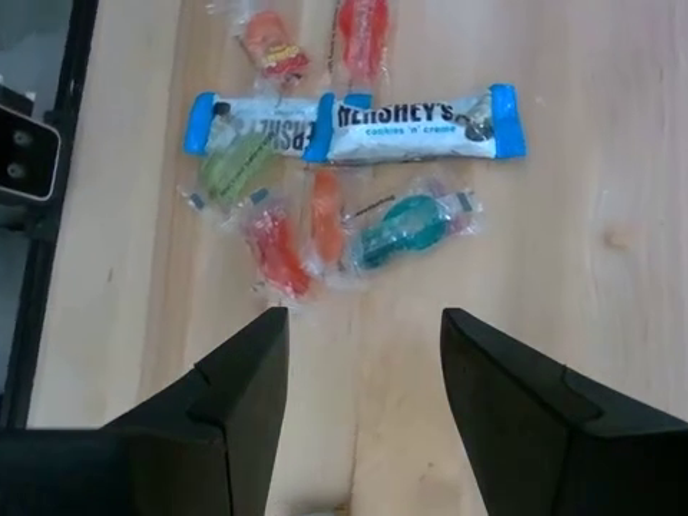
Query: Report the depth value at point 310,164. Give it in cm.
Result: 21.2 centimeters
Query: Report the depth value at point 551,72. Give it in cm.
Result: 20.2 centimeters
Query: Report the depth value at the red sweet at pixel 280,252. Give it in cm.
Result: 20.0 centimeters
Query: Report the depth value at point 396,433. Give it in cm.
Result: 19.7 centimeters
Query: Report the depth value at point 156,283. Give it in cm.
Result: 24.1 centimeters
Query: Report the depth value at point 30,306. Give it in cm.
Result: 26.1 centimeters
